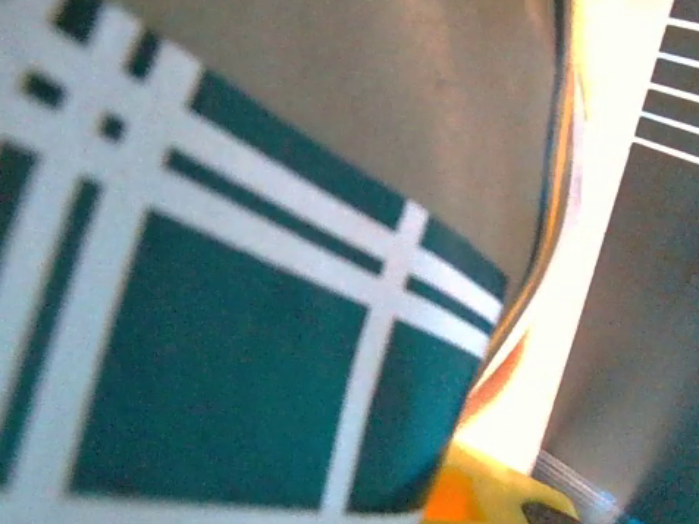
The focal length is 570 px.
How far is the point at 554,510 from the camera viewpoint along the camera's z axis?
0.064 m

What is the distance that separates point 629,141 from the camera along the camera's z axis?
0.324 m

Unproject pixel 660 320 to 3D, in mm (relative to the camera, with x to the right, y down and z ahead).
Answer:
(220, 41, 417)

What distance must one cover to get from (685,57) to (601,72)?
7.5cm

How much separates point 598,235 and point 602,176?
7.5 cm

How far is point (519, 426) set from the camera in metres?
0.520

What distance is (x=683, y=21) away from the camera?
10.35 inches

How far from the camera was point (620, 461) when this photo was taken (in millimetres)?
599

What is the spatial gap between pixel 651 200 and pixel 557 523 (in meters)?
0.334

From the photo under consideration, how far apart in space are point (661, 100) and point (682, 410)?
28.7cm

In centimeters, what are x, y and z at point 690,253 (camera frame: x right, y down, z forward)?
(20.8, -0.6, 35.6)

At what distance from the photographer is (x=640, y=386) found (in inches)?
19.22

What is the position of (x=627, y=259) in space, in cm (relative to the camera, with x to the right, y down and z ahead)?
(18.8, -0.2, 39.5)

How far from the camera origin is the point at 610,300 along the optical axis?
43.7cm

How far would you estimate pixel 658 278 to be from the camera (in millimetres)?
389

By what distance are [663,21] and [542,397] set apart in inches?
14.45

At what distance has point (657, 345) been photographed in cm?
43.8
